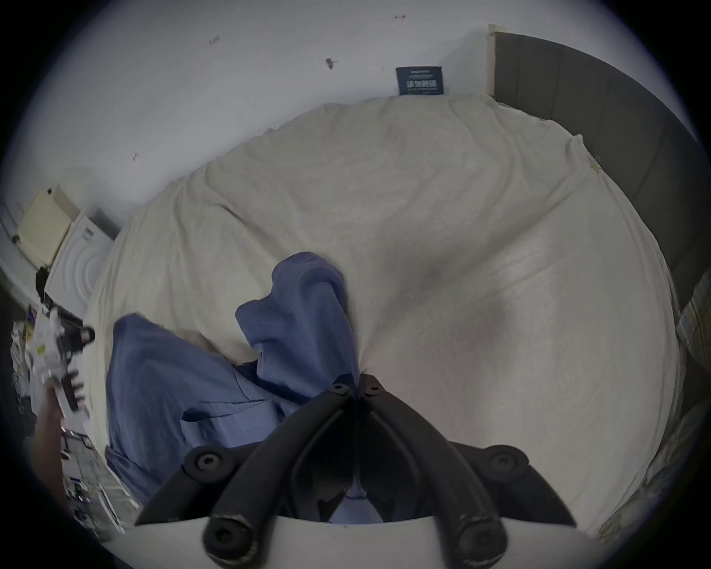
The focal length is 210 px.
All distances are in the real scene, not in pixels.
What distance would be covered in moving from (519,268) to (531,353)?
86mm

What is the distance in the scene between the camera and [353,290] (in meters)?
0.20

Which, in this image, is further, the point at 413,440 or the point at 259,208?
the point at 259,208

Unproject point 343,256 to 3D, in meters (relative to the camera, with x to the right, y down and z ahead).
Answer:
(-0.012, -0.030, 0.223)

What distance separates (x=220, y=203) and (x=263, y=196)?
12.3cm

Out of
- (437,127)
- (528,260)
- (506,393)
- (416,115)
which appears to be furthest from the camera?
(416,115)

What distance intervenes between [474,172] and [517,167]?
0.294 ft

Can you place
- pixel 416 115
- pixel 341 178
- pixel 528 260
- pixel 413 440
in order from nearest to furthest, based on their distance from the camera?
pixel 413 440 < pixel 528 260 < pixel 341 178 < pixel 416 115

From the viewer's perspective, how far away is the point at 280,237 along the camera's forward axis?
0.841 feet

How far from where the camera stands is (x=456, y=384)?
0.476 ft

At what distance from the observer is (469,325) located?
0.16 meters

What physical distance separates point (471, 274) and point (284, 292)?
0.18 metres

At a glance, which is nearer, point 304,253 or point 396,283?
point 396,283

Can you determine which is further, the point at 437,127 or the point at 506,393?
the point at 437,127

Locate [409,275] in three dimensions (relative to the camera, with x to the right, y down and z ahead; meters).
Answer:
(0.052, -0.009, 0.198)

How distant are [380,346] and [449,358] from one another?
0.192 ft

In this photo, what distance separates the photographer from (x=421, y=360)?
161mm

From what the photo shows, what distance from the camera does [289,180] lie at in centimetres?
32.5

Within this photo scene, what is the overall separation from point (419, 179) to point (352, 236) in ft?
0.43

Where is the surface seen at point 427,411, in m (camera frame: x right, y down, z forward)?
(0.056, 0.100, 0.140)

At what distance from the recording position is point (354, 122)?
0.42 metres

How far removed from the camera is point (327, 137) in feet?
1.29

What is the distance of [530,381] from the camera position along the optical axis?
12.8 cm
